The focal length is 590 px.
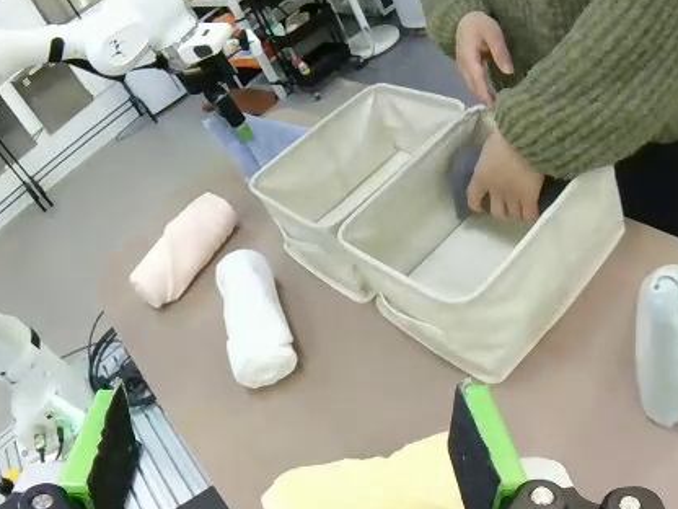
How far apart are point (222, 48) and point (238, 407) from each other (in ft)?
1.785

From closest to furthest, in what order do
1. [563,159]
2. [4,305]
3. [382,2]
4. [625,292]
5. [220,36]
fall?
[563,159] < [625,292] < [220,36] < [4,305] < [382,2]

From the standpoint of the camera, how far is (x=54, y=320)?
2.741 meters

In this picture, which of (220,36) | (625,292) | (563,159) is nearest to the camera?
(563,159)

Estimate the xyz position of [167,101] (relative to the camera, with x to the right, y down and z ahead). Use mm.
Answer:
(-1270, -1138, 4187)

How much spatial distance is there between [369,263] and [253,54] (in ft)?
9.660

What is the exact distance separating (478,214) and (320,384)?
1.053 ft

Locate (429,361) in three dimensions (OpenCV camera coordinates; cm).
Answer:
(10.8, 12.6, 69.1)

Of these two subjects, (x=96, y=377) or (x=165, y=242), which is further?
(x=96, y=377)

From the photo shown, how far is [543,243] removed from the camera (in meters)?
0.580

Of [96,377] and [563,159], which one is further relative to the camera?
[96,377]

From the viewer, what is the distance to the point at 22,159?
3884 mm

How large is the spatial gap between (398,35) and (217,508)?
3188 mm

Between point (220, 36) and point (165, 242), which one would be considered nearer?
point (220, 36)

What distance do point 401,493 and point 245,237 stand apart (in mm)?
612

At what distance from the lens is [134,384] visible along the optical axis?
104.4cm

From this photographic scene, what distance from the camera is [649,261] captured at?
25.58 inches

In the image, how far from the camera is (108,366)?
1.107 m

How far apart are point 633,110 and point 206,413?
0.633m

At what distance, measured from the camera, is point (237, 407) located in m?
0.756

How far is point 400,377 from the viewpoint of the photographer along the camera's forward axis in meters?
0.692

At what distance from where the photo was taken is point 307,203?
93.0 centimetres

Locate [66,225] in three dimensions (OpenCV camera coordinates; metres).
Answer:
(-1.736, -0.177, 3.503)
